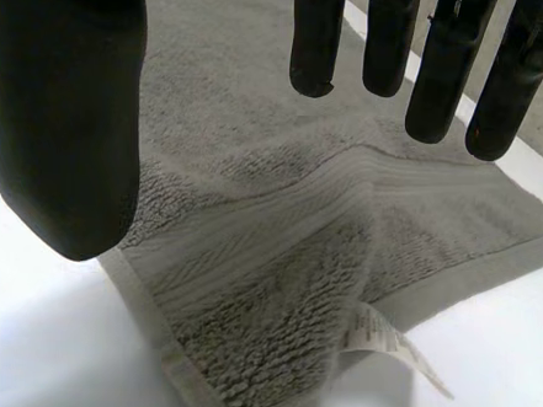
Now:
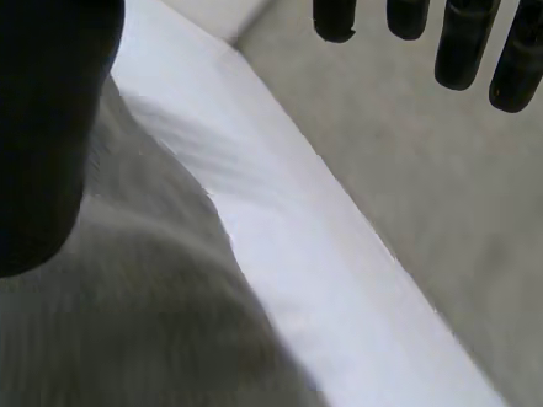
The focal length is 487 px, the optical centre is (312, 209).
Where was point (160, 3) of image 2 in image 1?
out of view
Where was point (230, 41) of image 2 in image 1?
out of view
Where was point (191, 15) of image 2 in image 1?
out of view
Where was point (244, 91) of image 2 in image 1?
out of view
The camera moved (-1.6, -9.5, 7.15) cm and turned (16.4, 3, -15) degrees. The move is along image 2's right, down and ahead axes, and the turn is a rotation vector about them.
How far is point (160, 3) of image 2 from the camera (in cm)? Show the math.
In image 1: out of view, so can't triangulate
Depth by eye ≈ 76.0 cm
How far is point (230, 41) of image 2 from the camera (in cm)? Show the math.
In image 1: out of view, so can't triangulate
Depth by eye ≈ 88.5 cm
